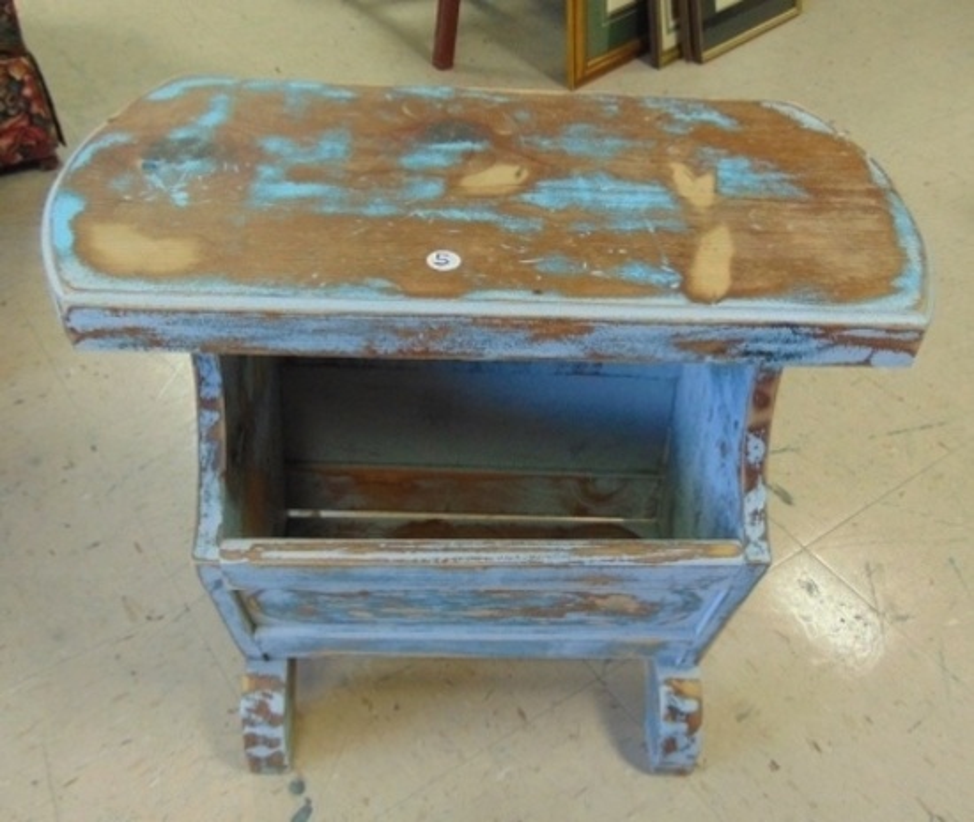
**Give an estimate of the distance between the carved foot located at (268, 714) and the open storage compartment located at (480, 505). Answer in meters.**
approx. 0.26 m

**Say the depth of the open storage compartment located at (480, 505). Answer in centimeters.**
approx. 138 cm

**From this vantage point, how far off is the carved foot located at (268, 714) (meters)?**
approx. 1.24 m

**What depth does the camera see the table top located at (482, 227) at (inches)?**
approx. 40 in

